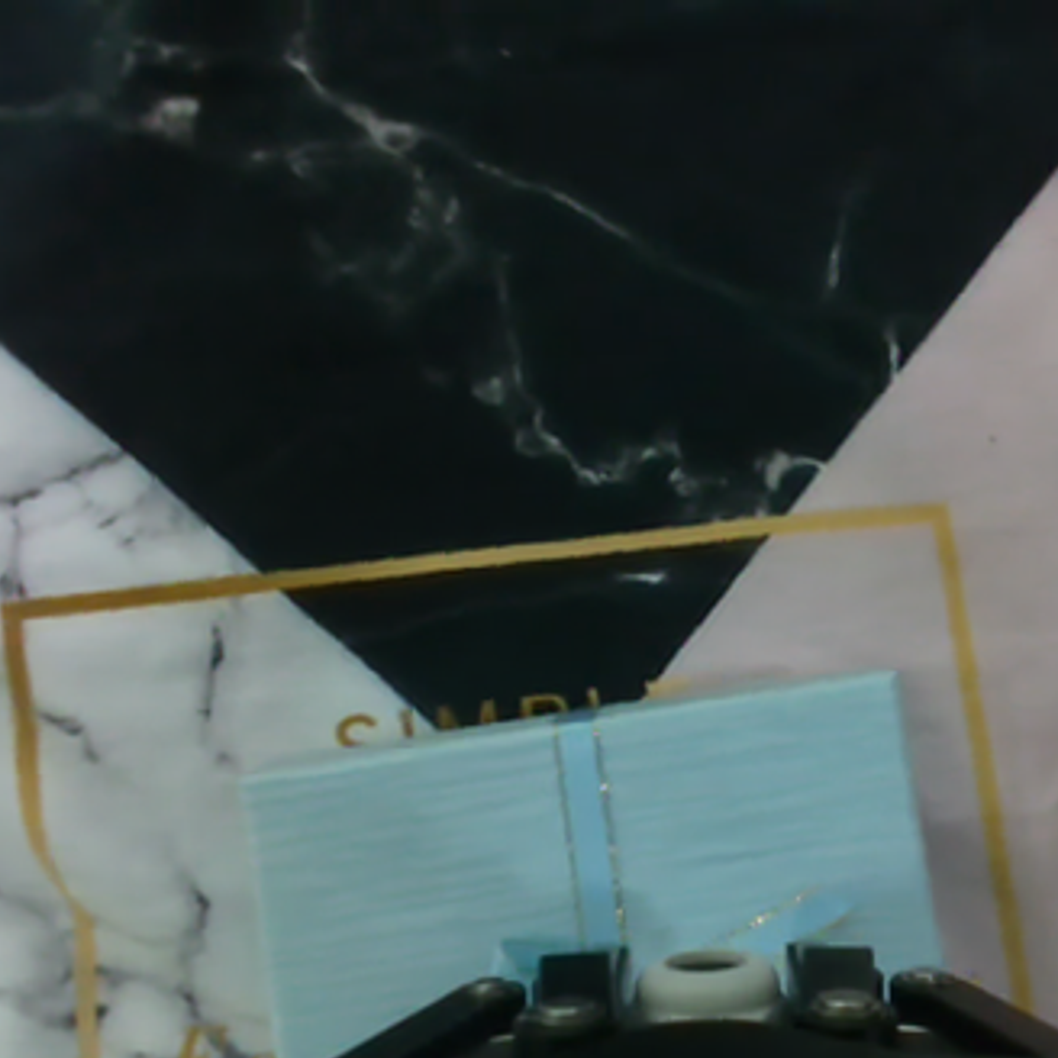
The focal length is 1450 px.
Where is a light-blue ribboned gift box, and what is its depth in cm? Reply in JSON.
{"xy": [682, 824], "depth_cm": 34.4}
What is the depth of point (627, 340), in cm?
40.5
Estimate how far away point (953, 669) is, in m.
0.407
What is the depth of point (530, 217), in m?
0.404
